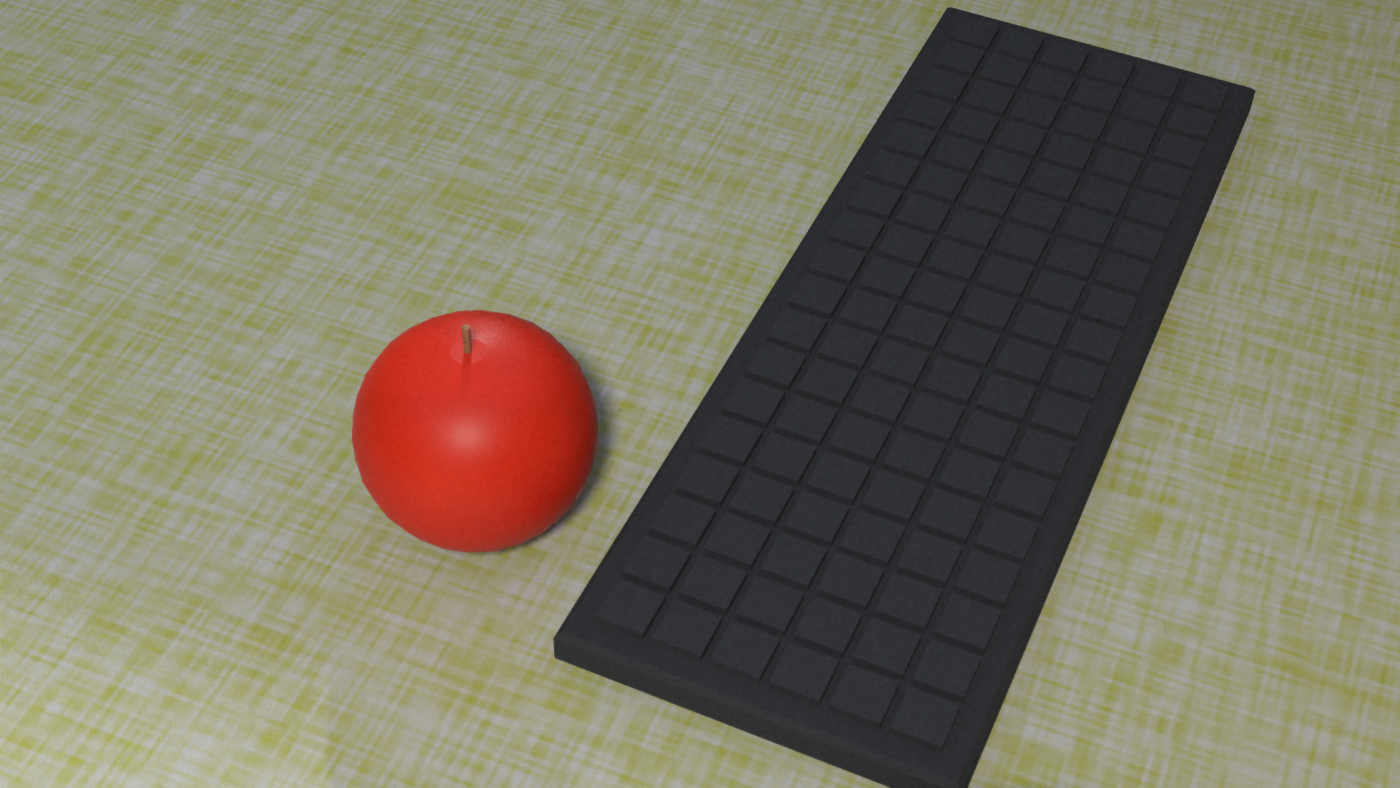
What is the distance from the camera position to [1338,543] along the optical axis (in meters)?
0.641

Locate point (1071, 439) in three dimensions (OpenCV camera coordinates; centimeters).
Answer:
(12.3, 1.5, 65.1)

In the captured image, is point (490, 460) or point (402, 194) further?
point (402, 194)

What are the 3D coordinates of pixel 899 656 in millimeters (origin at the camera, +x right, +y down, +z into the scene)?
(59, 78, 587)

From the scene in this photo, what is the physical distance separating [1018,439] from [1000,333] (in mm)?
50

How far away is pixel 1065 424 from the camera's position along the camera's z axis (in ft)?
2.142

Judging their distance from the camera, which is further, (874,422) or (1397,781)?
(874,422)

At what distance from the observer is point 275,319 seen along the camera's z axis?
0.706 m

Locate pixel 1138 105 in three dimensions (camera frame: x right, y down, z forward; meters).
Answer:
(0.171, -0.113, 0.771)

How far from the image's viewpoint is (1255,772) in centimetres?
58.1

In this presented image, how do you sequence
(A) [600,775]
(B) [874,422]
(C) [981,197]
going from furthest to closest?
(C) [981,197] → (B) [874,422] → (A) [600,775]

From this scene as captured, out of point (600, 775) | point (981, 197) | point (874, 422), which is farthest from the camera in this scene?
point (981, 197)

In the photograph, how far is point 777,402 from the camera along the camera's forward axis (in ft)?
2.158

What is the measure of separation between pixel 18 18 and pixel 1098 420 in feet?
1.579

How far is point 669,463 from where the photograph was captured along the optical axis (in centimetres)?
64.2

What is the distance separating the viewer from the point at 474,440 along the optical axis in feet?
1.917

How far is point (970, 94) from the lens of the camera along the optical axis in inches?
30.47

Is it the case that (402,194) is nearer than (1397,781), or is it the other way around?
(1397,781)

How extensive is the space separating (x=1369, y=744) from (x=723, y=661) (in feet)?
0.638

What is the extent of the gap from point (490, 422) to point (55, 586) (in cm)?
15.5

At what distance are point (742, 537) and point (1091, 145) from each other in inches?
9.36

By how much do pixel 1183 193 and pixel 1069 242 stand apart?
0.182 ft

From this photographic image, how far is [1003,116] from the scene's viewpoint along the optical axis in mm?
769
